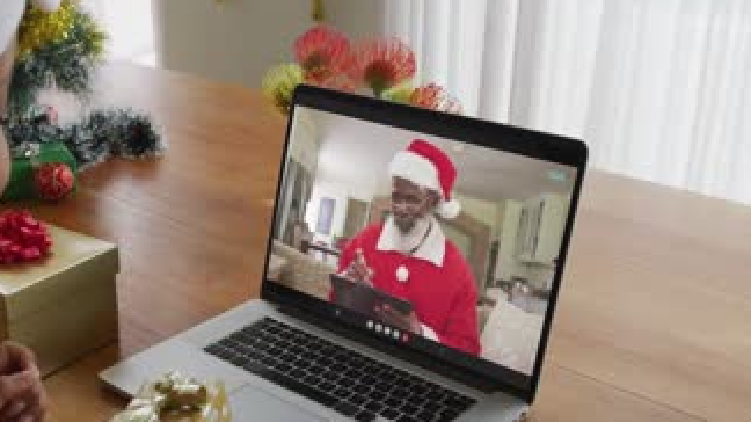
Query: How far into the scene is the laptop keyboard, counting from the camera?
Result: Close to 1.57 m.
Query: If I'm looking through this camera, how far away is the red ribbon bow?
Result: About 1.64 m.
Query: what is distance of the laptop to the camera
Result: Roughly 1.60 m from the viewpoint.
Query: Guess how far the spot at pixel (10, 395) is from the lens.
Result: 1.50 m.
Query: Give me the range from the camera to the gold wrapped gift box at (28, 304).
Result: Depth: 1.59 m.
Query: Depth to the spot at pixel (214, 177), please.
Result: That's 2.15 m.
